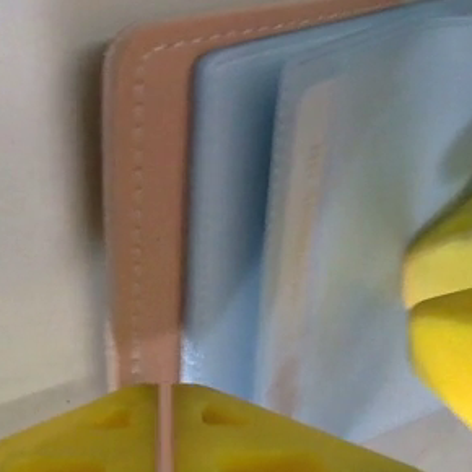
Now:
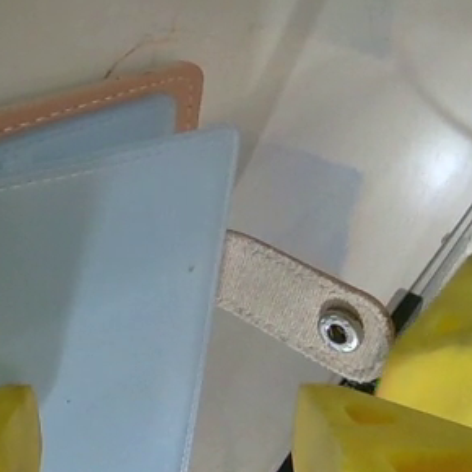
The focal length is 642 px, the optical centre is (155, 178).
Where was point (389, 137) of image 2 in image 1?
out of view
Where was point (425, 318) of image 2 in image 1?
moved
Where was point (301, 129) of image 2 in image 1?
out of view
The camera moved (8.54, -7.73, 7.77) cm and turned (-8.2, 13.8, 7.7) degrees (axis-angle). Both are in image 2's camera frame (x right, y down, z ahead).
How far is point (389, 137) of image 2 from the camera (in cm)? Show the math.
In image 1: out of view, so can't triangulate
Depth by eye ≈ 26.4 cm
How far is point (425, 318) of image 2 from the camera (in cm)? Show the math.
In image 1: it moved, so can't triangulate
Depth by eye ≈ 12.4 cm
